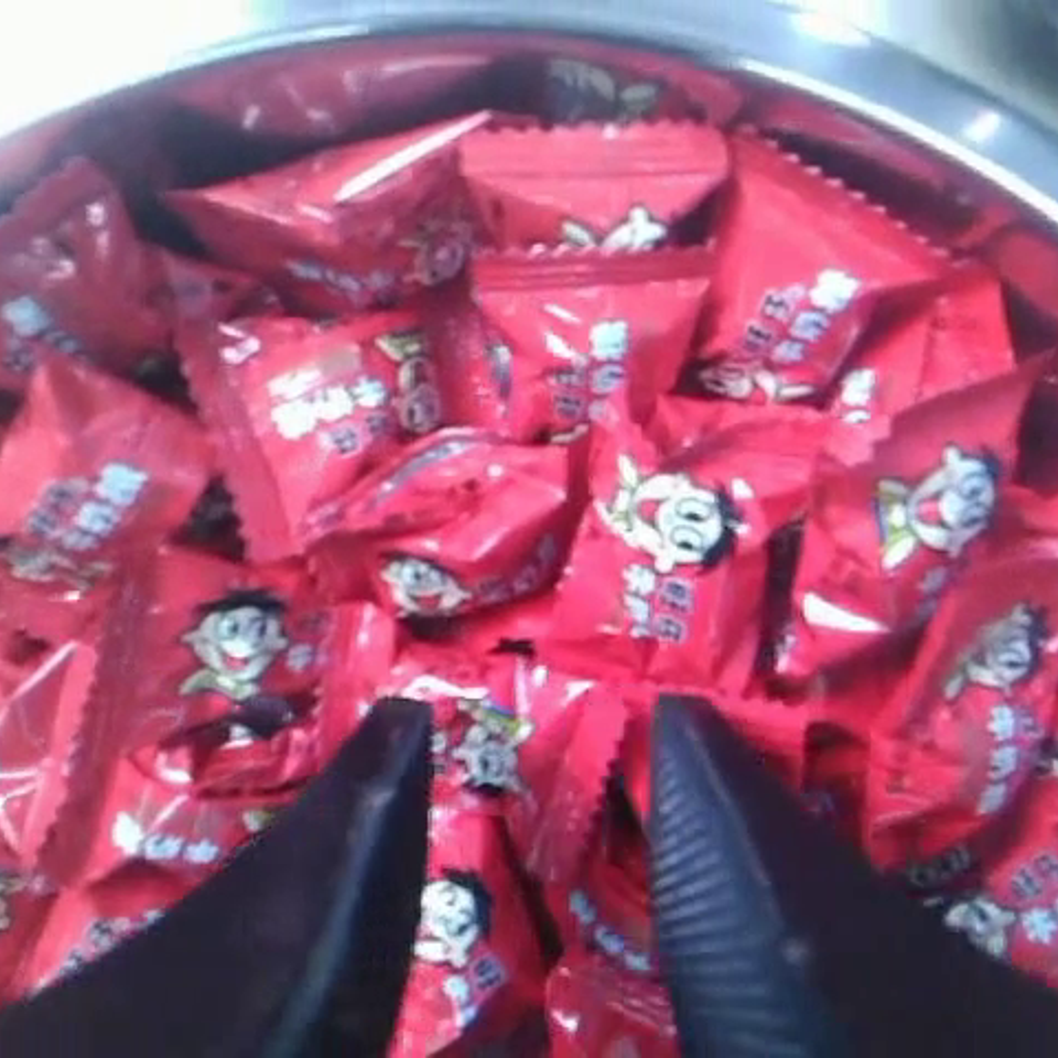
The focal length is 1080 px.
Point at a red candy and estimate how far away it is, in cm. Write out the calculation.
Position in the image: (580, 186)
Endpoints: (468, 187), (717, 187)
Span in the image = 717 - 468 = 249 px
True span ≈ 2.9 cm
Depth = focal length × true span / span in the image = 1080 × 2.9 / 249 = 12.6 cm
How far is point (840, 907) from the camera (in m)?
0.08
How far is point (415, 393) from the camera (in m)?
0.14
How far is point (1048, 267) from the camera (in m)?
0.12
